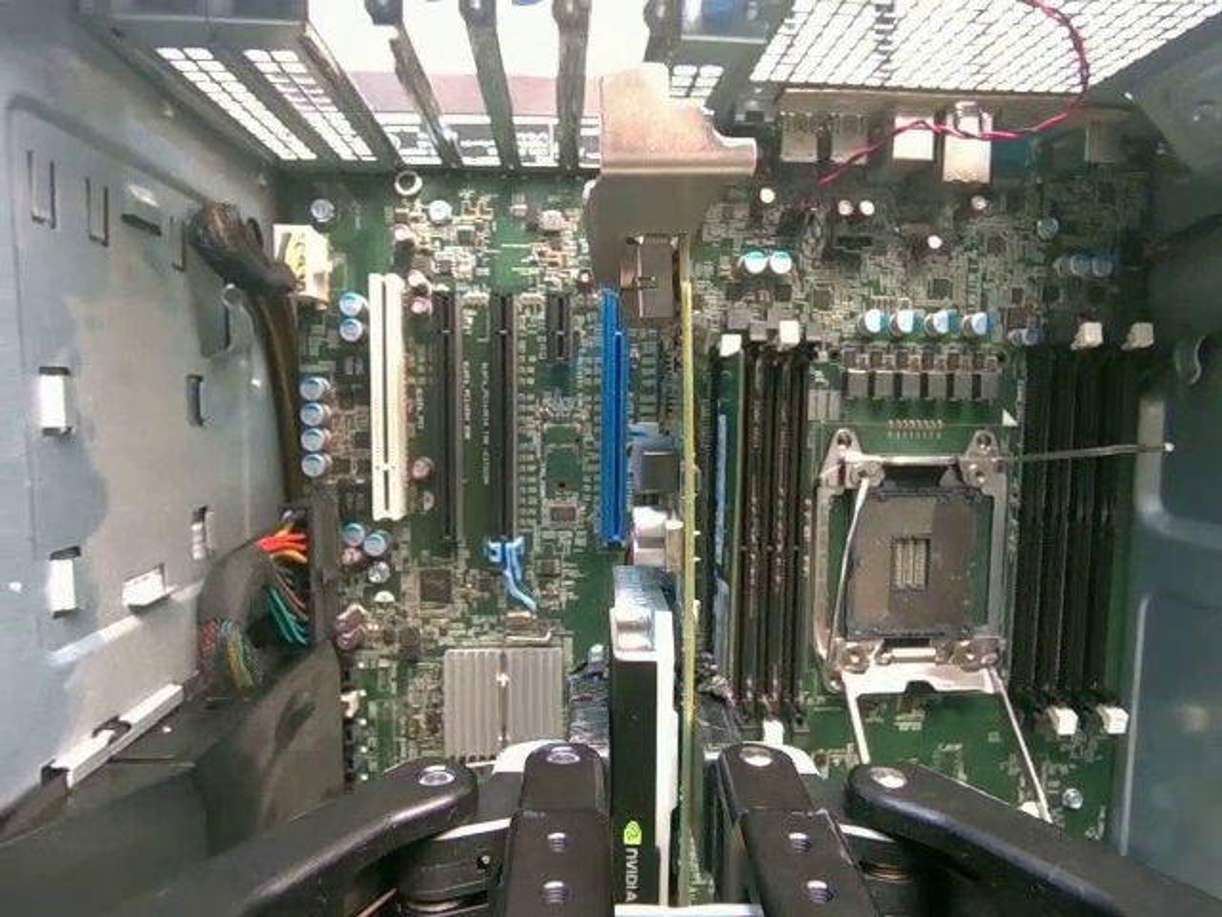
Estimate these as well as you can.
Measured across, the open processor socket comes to 7.7 cm.
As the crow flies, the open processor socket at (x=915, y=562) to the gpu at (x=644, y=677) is 20.1 cm.
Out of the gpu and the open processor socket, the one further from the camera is the open processor socket.
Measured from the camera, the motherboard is 28.1 cm away.
